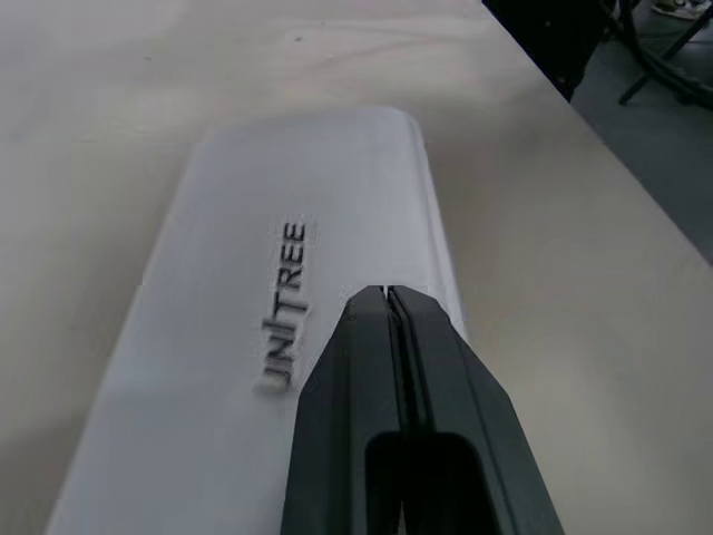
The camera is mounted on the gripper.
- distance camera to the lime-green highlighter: not in view
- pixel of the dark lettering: (283,305)
